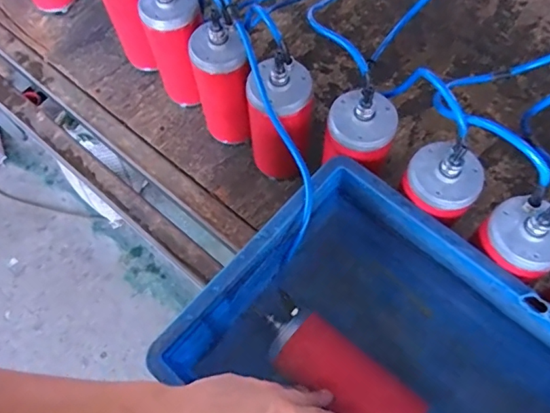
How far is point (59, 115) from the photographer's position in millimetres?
1455

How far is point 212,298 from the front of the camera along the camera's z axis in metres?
0.47

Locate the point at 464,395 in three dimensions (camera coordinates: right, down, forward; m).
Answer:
(0.210, 0.209, 0.530)

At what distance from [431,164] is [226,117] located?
31.2 centimetres

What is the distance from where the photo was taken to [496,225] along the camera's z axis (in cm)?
46.4

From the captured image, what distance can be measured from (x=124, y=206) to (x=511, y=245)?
0.48 meters

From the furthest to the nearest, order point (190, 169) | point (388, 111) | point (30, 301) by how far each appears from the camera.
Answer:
point (30, 301) → point (190, 169) → point (388, 111)

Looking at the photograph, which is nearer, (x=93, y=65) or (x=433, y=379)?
(x=433, y=379)

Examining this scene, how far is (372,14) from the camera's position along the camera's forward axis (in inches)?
31.24

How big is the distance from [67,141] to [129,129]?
94 millimetres

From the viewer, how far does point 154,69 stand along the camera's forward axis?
29.38 inches

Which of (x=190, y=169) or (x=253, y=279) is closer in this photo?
(x=253, y=279)

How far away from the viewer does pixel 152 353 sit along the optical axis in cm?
44.4

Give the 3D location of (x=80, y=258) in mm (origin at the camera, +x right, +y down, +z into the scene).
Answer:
(-592, 160, 1459)

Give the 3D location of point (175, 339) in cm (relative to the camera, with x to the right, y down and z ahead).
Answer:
(-9.5, 12.7, 45.6)

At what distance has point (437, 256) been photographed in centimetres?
49.9

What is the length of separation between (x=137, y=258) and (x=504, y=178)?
1096mm

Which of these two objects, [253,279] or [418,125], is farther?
[418,125]

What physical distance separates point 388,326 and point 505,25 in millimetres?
539

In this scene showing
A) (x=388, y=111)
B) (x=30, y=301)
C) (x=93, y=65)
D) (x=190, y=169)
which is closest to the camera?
(x=388, y=111)

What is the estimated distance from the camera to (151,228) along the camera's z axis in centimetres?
65.0

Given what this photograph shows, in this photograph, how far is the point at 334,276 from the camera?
1.887 feet

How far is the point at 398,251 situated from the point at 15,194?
1374 millimetres
